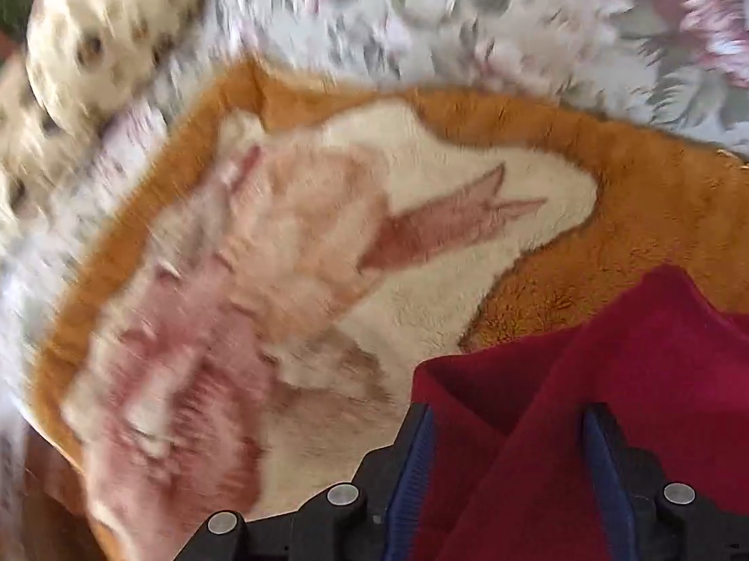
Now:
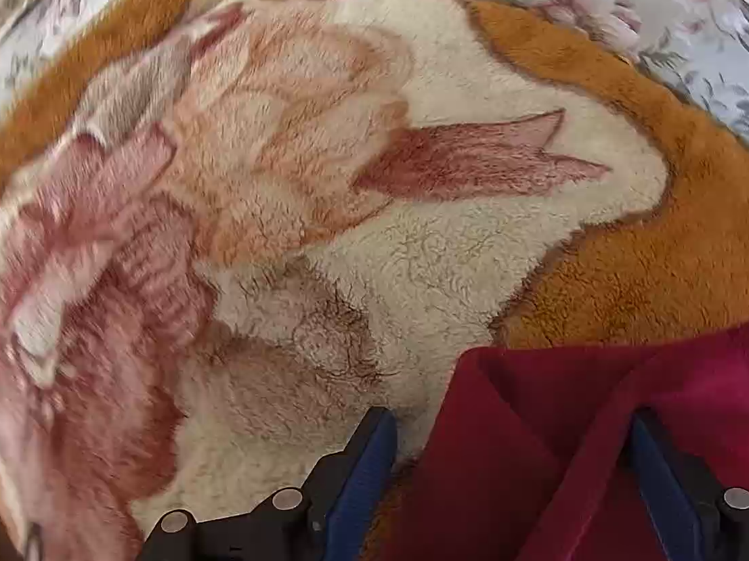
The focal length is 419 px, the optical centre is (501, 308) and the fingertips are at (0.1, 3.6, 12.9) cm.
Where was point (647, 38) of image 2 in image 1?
[557, 79]
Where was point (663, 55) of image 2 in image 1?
[573, 88]
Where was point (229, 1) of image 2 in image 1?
[248, 140]
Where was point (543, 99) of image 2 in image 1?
[485, 162]
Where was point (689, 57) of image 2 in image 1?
[591, 80]
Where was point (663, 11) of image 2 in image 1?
[557, 51]
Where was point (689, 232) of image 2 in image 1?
[620, 228]
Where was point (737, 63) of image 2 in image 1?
[627, 68]
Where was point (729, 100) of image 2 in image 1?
[638, 102]
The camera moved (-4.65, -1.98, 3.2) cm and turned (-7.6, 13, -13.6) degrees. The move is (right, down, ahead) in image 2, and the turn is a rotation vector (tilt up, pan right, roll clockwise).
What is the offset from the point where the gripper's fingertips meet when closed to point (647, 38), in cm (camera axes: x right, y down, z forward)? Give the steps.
In image 1: (557, 79)
Lens distortion: too large to triangulate
Depth by eye ~ 15.4 cm
Right of the camera ~ 6.7 cm
Down from the camera ~ -12.3 cm
From the fingertips = (right, down, depth) - fingertips = (6.7, -12.3, 15.4) - (0.1, 3.6, 12.9) = (6.6, -15.9, 2.5) cm
Is that point where the fingertips would close? no
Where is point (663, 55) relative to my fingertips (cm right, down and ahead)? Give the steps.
In image 1: (573, 88)
Lens distortion: too large to triangulate
Depth by eye ~ 15.5 cm
Right of the camera ~ 7.3 cm
Down from the camera ~ -11.5 cm
From the fingertips = (right, down, depth) - fingertips = (7.3, -11.5, 15.5) - (0.1, 3.6, 12.9) = (7.2, -15.1, 2.6) cm
Is that point where the fingertips would close? no
